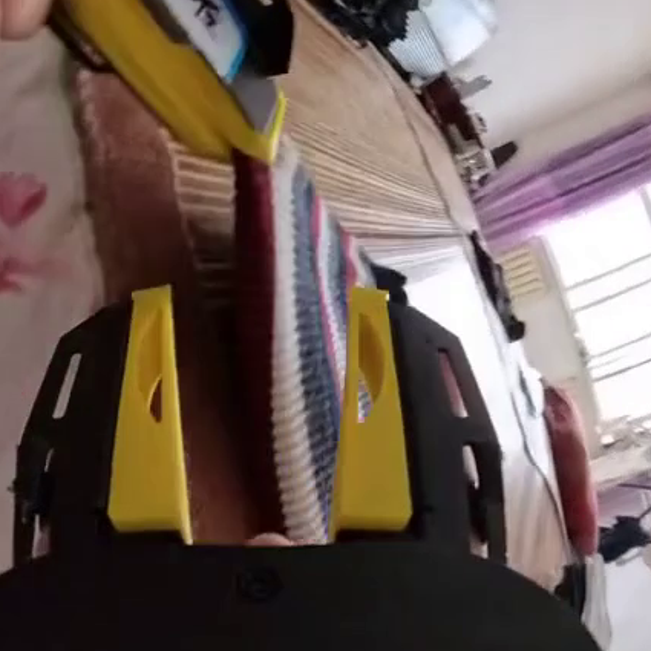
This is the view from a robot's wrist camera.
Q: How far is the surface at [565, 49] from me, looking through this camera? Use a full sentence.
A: Along the camera's viewing axis, the surface at [565, 49] is 294.2 cm out.
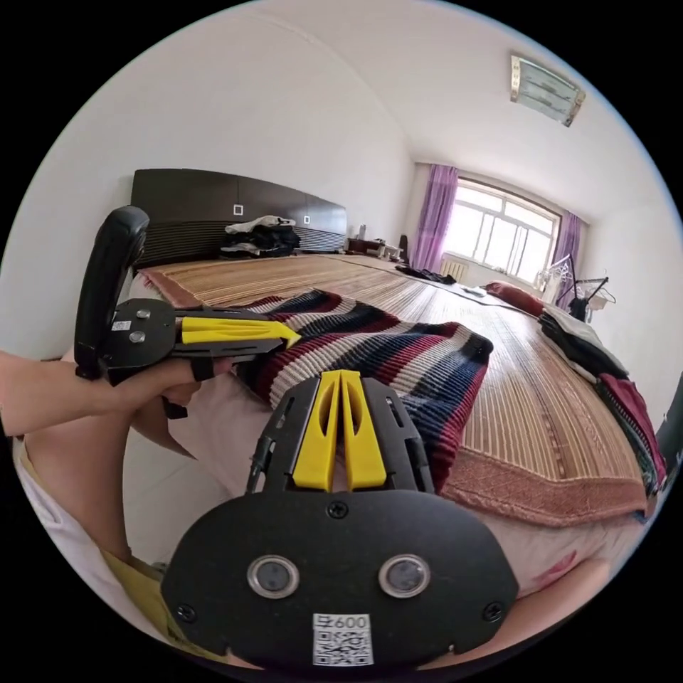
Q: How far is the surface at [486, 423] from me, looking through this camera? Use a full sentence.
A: Along the camera's viewing axis, the surface at [486, 423] is 26.4 cm out.
